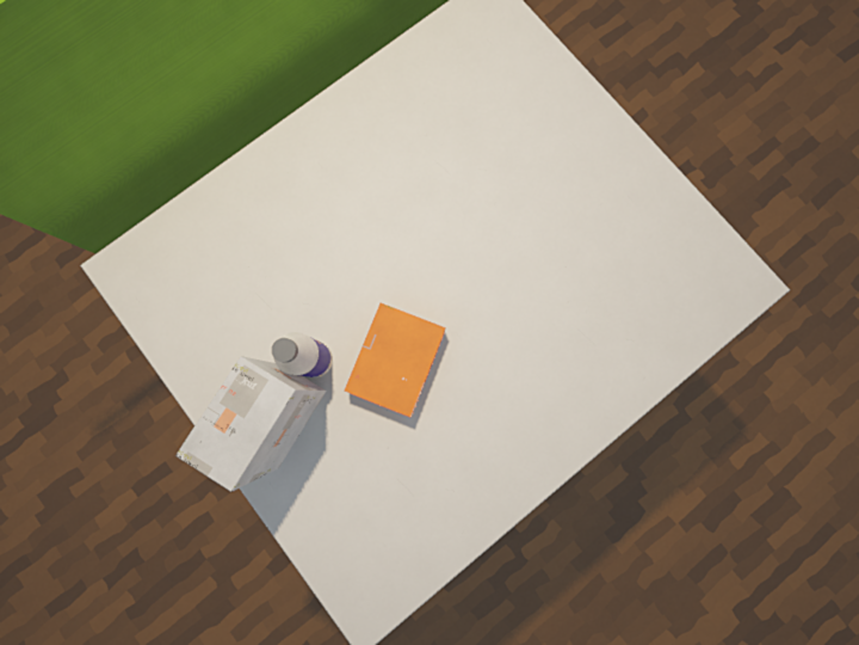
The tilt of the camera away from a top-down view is 8 degrees.
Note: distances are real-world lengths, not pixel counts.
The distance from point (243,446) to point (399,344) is 10.0 inches.
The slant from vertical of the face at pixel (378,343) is 90 degrees.
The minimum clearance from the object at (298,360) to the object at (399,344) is 1.6 inches.
